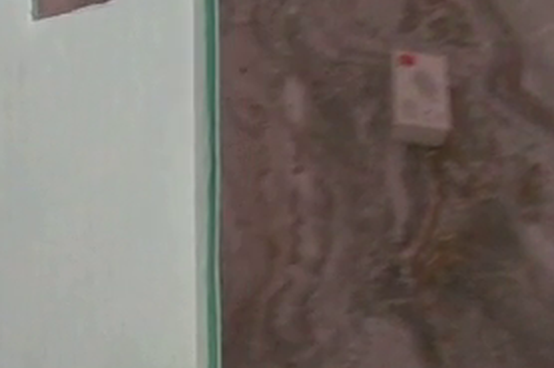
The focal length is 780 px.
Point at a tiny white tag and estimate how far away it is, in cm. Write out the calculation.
Position in the image: (421, 98)
Edge pixels: (393, 97), (449, 97)
Size in the image = 449 − 393 = 56 px
Actual size ≈ 3.1 cm
Distance = focal length × actual size ÷ size in the image = 780 × 3.1 ÷ 56 = 43.2 cm
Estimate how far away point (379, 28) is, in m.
0.477
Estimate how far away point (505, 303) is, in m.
0.382
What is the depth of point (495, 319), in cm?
37.7
